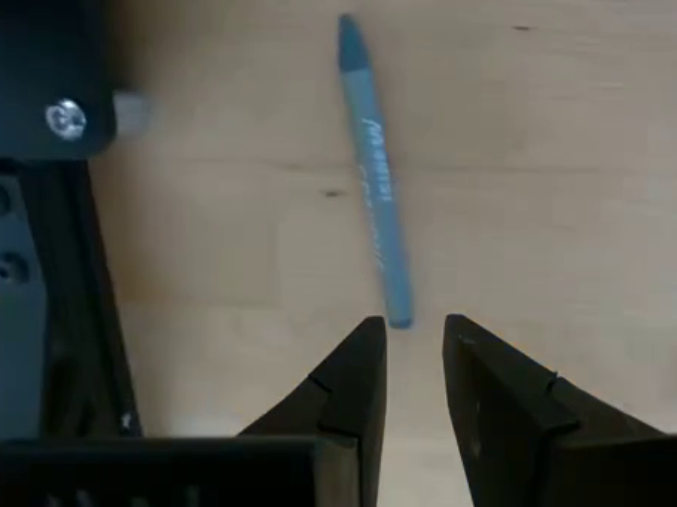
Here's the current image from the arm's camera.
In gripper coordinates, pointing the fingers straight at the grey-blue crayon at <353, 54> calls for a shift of 0.5 inches left and 2.5 inches up.
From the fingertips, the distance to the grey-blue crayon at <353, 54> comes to 2.9 inches.
